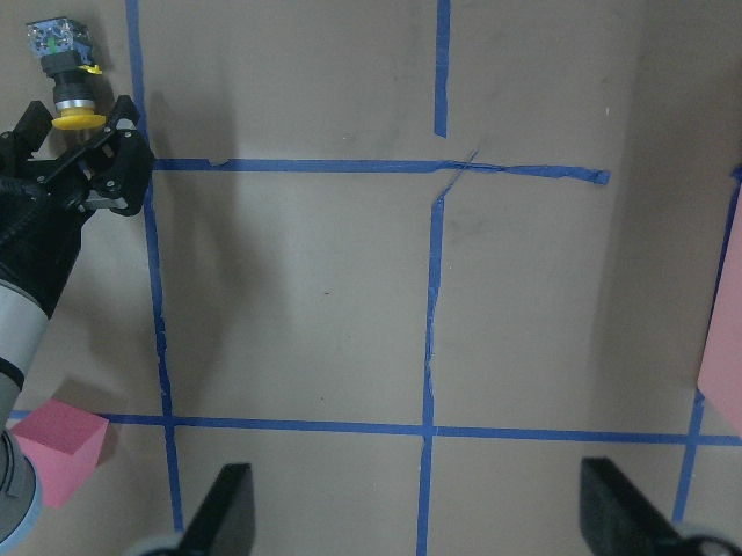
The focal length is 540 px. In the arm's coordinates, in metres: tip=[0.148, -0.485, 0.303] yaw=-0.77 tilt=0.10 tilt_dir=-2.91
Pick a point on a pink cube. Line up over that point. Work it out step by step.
Pink cube: pixel (60, 437)
Where the gripper would land: (409, 281)
Error right in the image ≈ -0.305 m
Error up in the image ≈ -0.130 m
Image right, in the arm's axes = (cos(yaw), sin(yaw)) = (cos(-0.77), sin(-0.77)) = (0.718, -0.696)
Image up, in the arm's axes = (-sin(yaw), cos(yaw)) = (0.696, 0.718)
Move = error right × image right + error up × image up = -0.305 × (0.718, -0.696) + (-0.130) × (0.696, 0.718) = (-0.309, 0.119) m
Target = tip + move = (0.148, -0.485) + (-0.309, 0.119) = (-0.161, -0.366) m
Length of the move = √((-0.309)² + 0.119²) = 0.331 m
Lined up to begin with (within 0.02 m)? 0.331 ≥ 0.02, so no
